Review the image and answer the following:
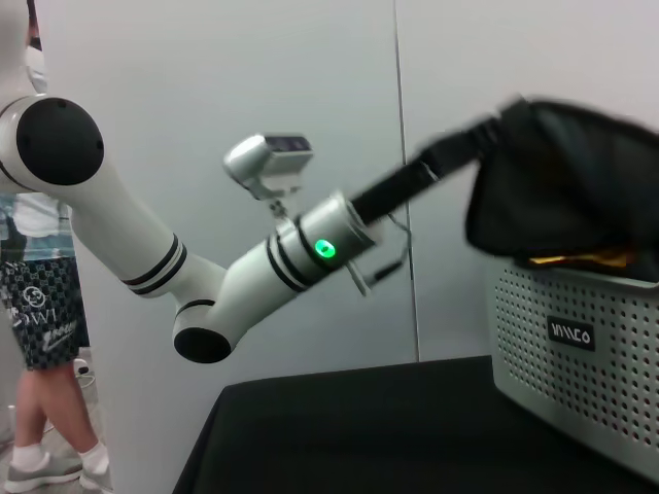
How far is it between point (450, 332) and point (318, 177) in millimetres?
260

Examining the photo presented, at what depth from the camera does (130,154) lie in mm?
731

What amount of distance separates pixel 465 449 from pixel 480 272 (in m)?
0.262

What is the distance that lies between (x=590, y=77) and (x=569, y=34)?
5.8 centimetres

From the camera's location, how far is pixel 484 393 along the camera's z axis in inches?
27.58

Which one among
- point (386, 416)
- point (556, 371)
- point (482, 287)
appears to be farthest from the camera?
point (482, 287)

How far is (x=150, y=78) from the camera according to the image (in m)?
0.716

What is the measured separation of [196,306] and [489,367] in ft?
1.296

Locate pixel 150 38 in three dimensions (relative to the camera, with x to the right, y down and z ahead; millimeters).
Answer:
(-209, -236, 707)

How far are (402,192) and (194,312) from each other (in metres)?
0.205

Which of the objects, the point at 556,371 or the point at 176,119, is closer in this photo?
the point at 556,371

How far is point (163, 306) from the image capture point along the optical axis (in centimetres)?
74.6

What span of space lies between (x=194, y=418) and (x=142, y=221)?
36.3cm

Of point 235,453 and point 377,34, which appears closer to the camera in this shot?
point 235,453

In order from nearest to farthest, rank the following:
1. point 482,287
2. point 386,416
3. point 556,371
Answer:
point 556,371 → point 386,416 → point 482,287

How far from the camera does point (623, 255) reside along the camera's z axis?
0.473 meters

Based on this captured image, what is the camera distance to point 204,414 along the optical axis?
0.773 meters

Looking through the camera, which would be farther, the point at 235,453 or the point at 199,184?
the point at 199,184

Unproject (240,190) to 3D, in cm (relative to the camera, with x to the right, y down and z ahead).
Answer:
(-11.5, -6.9, 74.6)

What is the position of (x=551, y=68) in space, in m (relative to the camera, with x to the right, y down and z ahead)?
(0.258, -0.217, 0.757)

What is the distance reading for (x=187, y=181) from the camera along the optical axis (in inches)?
29.17

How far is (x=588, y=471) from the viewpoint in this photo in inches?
20.86

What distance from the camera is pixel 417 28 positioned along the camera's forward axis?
28.68 inches
